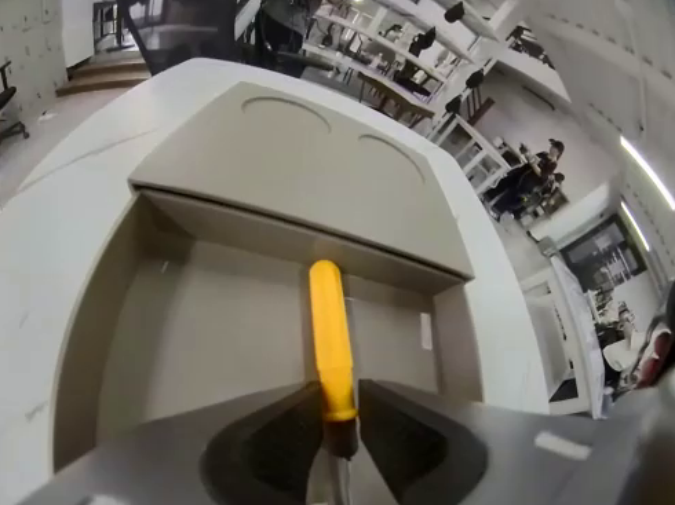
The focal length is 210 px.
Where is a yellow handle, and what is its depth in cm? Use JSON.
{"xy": [325, 288], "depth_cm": 12.9}
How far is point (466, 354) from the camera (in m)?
0.137
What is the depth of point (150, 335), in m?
0.086
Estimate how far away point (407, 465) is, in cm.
6.1
